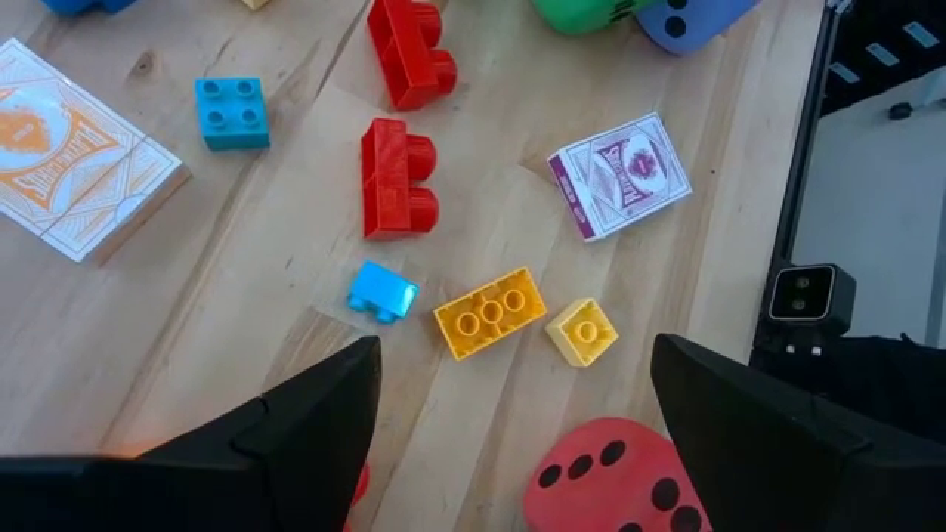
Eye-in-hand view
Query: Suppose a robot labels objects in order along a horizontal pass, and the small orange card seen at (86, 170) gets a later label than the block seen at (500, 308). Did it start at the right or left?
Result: right
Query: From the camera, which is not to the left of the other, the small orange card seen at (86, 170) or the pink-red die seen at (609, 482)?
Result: the pink-red die
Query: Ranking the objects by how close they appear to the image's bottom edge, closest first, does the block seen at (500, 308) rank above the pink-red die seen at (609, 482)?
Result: no
